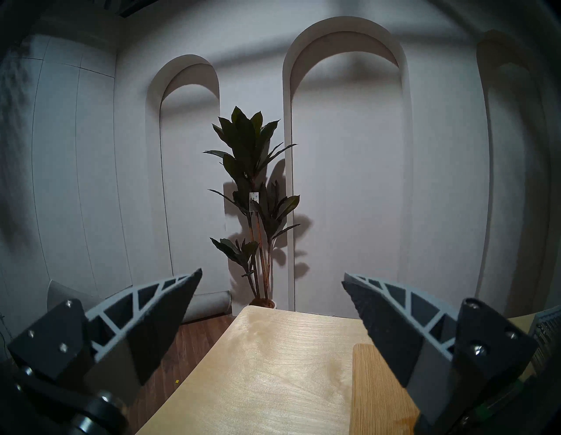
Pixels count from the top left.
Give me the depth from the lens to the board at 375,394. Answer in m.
approx. 0.279 metres

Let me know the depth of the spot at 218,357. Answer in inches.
approx. 15.8 inches

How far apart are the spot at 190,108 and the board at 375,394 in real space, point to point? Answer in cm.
approx. 217.3 centimetres

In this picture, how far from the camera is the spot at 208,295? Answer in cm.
approx. 173.2 centimetres

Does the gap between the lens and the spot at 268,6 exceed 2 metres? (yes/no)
no

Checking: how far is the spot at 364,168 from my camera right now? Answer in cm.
approx. 147.5 centimetres

